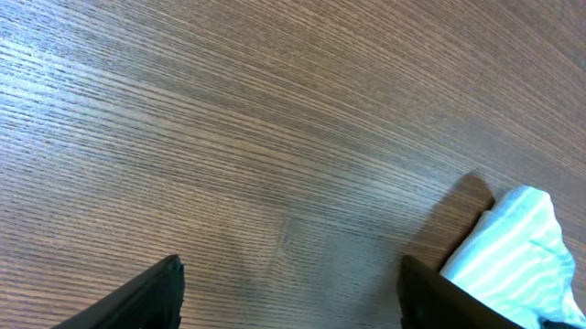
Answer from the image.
What's the approach distance from the fingertips to the striped cloth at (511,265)?
A: 11.2 centimetres
B: 7.4 centimetres
B

left or right to line up w/ the striped cloth?
A: left
B: right
B

